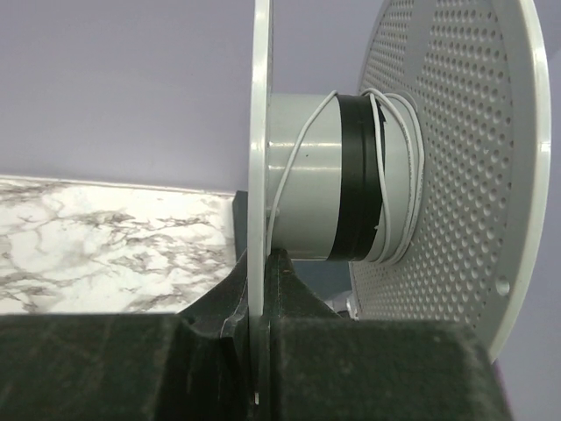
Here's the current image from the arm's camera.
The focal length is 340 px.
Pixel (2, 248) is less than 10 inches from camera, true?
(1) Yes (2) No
(2) No

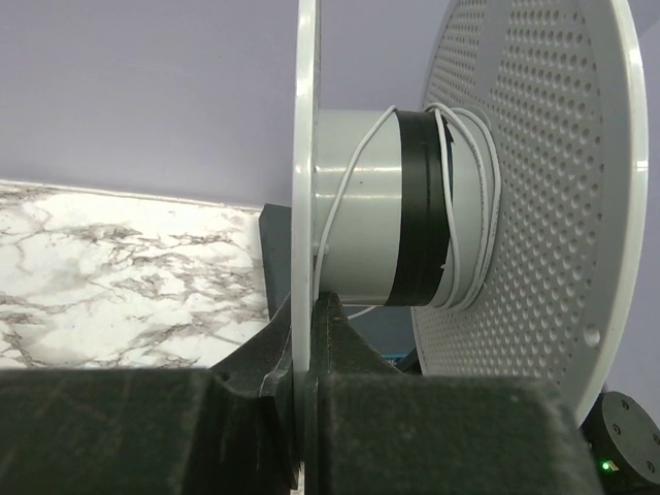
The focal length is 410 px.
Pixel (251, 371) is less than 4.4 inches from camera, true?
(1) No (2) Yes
(2) Yes

